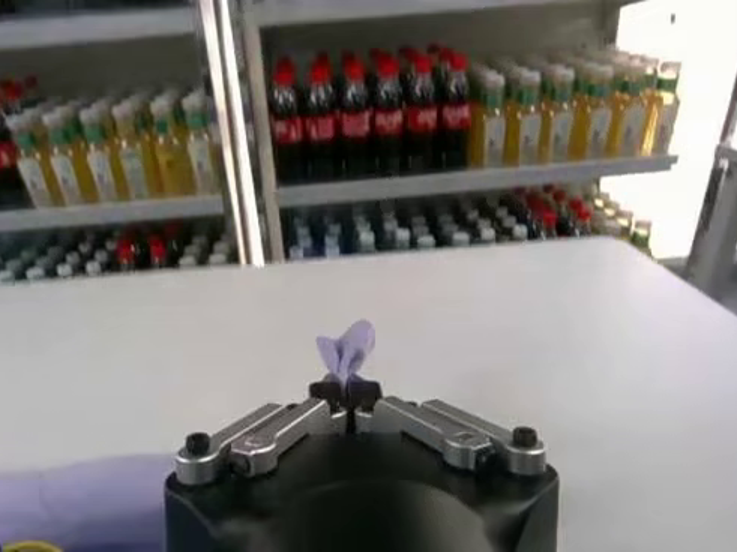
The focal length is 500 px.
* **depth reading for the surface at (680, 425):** 13.1 inches
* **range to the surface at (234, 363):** 15.8 inches
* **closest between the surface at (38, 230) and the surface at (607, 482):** the surface at (607, 482)
